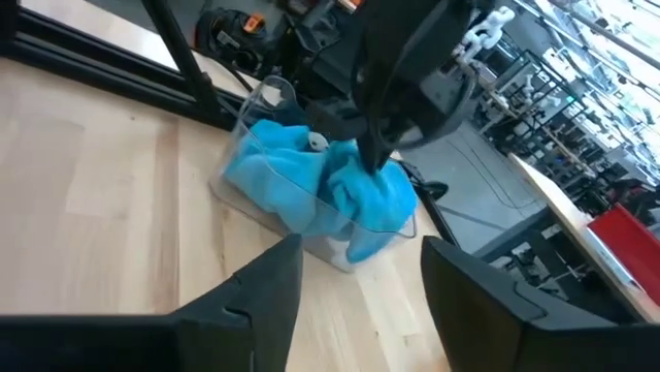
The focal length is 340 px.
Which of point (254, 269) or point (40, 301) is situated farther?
point (40, 301)

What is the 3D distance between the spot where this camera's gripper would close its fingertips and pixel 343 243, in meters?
0.303

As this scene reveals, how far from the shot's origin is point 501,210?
13.444 ft

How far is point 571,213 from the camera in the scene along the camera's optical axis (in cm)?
176.7

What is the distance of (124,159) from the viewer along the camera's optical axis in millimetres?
340

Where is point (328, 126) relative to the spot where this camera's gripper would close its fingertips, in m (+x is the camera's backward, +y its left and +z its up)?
(-0.191, 0.014, 0.073)

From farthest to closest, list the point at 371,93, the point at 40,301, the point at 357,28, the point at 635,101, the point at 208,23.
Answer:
1. the point at 635,101
2. the point at 208,23
3. the point at 357,28
4. the point at 371,93
5. the point at 40,301

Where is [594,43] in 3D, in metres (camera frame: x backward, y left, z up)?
(-4.120, -3.266, 1.782)

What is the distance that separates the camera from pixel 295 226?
39.6 cm

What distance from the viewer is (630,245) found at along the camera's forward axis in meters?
1.531

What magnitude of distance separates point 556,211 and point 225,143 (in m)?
1.764

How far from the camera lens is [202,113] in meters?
0.444

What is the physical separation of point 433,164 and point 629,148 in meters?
2.434

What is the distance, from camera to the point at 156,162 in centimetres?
36.3

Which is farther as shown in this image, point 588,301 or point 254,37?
point 588,301

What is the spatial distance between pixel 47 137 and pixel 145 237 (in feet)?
0.423

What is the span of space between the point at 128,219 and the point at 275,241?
6.22 inches

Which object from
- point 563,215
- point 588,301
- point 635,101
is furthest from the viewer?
point 635,101

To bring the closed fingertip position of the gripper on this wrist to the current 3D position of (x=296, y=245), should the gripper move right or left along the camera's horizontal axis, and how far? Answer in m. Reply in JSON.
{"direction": "left", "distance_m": 0.021}

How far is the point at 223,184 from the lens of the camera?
0.371 meters

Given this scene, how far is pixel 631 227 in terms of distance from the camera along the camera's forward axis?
1.542 meters

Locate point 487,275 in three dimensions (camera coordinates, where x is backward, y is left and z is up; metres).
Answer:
(-0.076, -0.035, -0.020)

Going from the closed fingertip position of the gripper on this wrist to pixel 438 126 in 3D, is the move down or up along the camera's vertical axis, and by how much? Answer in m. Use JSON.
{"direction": "up", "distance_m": 0.074}

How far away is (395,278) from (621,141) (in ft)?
15.903

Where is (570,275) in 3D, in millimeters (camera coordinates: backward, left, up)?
(-2055, -1481, -549)

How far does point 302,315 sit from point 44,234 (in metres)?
0.238
